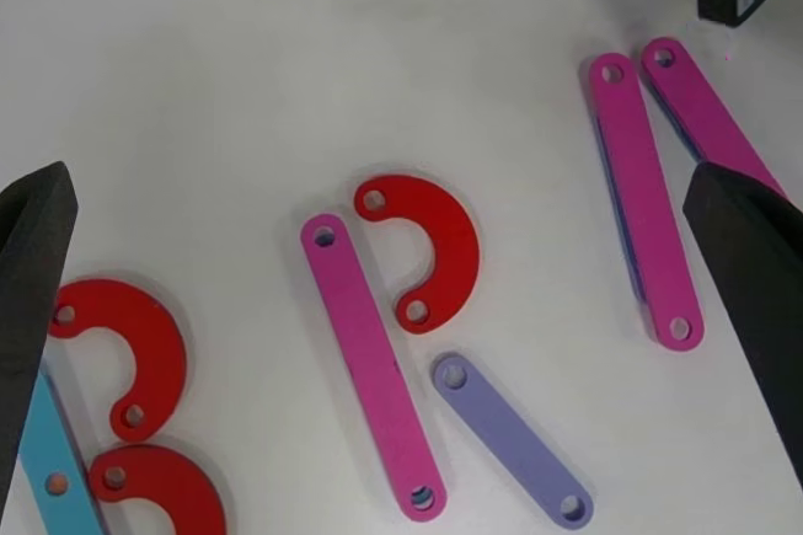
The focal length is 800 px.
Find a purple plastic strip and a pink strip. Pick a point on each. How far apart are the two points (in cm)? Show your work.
Purple plastic strip: pixel (520, 450), depth ≈ 32.6 cm
Pink strip: pixel (324, 237), depth ≈ 33.7 cm
Difference across the image ≈ 11.9 cm
Depth difference = 33.7 - 32.6 = 1.1 cm
Total distance = √(difference across the image² + depth difference²) = √(11.9² + 1.1²) = 12.0 cm
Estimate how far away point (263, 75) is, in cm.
35.2
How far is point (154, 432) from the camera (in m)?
0.322
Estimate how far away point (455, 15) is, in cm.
35.8
